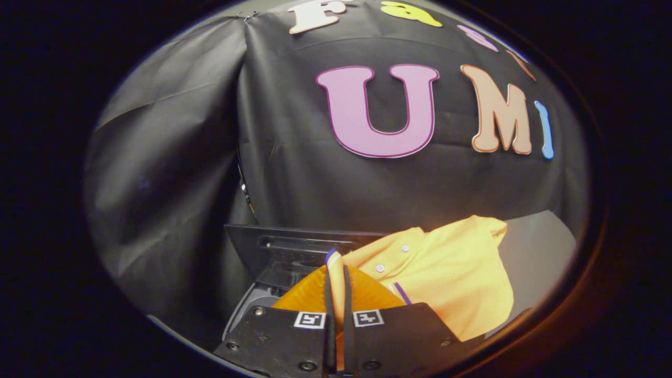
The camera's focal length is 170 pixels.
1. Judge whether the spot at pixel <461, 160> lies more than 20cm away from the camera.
Yes.
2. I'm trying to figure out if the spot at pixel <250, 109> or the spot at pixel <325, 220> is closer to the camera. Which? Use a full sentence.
In the comparison between the spot at pixel <250, 109> and the spot at pixel <325, 220>, the closer to the camera is the spot at pixel <250, 109>.
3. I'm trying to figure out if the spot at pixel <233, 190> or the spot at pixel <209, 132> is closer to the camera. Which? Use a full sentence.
From the camera's viewpoint, the closer of the spot at pixel <233, 190> and the spot at pixel <209, 132> is the spot at pixel <209, 132>.
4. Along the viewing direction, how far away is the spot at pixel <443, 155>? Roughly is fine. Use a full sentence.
Seen from the camera, the spot at pixel <443, 155> lies at a depth of 38cm.
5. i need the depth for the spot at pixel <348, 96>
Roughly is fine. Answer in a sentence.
The distance between the camera and the spot at pixel <348, 96> comes out to 36cm.
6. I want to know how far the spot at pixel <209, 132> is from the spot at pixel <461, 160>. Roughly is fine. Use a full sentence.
A string stretched from the spot at pixel <209, 132> to the spot at pixel <461, 160> would measure 63cm.
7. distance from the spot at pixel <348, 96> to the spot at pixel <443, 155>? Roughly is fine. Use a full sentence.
Going straight from the spot at pixel <348, 96> to the spot at pixel <443, 155> covers 30cm.
